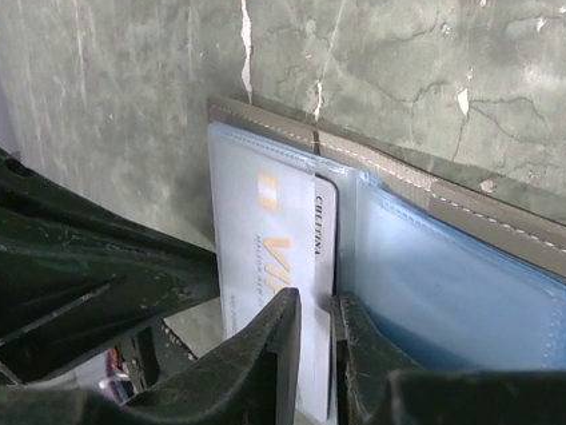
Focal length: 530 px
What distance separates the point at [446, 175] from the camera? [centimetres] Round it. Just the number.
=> 11
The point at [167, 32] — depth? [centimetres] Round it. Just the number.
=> 21
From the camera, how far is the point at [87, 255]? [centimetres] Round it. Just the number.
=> 18
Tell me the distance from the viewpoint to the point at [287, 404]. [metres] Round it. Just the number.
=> 0.11
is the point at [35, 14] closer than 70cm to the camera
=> Yes.
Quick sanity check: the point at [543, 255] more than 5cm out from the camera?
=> Yes.
